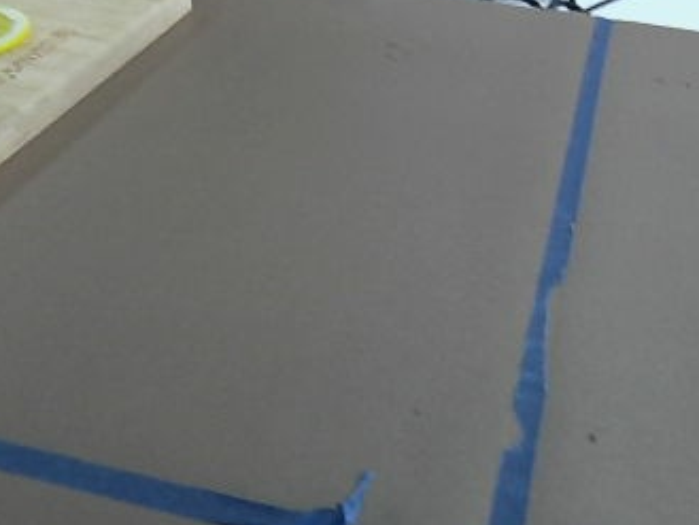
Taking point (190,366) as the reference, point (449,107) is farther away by 15.1 cm.
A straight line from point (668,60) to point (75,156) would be 31.9 cm long.
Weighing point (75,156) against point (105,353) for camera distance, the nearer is point (105,353).
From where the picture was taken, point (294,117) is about 46.5 cm away.
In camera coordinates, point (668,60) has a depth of 53.2 cm.
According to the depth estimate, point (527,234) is 39.4 cm from the camera.
